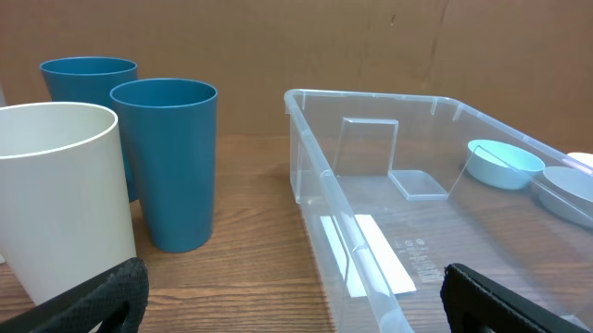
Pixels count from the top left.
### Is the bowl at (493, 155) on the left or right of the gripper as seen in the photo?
Right

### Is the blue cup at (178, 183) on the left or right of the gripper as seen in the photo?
Left

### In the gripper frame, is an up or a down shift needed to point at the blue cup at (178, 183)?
Down

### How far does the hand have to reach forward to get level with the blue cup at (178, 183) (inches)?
6.7 in

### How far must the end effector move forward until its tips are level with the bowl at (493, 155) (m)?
0.281 m

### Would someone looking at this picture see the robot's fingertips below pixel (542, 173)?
Yes

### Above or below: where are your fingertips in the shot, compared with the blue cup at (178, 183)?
Below

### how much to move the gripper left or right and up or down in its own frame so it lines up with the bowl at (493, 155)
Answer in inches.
Right 9.9 in, down 3.3 in

